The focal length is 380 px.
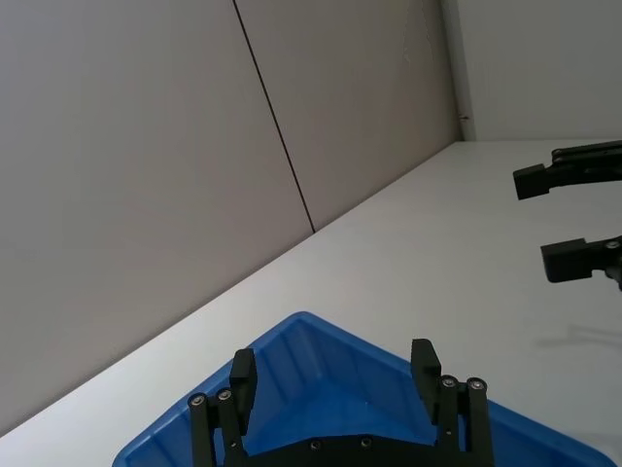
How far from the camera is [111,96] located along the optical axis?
0.432m

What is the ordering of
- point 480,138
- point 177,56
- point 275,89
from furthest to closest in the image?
point 480,138
point 275,89
point 177,56

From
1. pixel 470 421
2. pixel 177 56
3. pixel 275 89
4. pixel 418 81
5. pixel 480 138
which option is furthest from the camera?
pixel 480 138

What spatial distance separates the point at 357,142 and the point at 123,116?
38.3 cm

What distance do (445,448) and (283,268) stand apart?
0.447 meters

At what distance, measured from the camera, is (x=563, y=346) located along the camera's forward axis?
305 mm

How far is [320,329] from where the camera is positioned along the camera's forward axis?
30.6 centimetres

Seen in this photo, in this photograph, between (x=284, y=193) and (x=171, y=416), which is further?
(x=284, y=193)

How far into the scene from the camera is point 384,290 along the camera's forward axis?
1.464 feet

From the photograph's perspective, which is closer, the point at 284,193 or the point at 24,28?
the point at 24,28

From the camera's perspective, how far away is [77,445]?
366 mm

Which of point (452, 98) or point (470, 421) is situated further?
point (452, 98)

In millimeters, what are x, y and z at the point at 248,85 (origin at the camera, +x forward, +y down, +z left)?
(537, -200, 90)

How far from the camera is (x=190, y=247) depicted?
516 mm

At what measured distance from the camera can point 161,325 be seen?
506mm

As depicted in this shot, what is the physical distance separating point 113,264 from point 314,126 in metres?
0.356

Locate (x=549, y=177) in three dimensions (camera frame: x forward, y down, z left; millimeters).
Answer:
(234, -31, -146)

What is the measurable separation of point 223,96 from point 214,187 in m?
0.123

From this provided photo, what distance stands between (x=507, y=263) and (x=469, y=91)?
503 millimetres

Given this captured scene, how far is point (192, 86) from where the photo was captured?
0.489 meters

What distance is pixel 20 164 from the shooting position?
389 millimetres

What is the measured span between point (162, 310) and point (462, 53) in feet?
2.393

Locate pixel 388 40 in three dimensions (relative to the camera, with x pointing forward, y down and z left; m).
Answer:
(0.690, -0.339, -0.137)
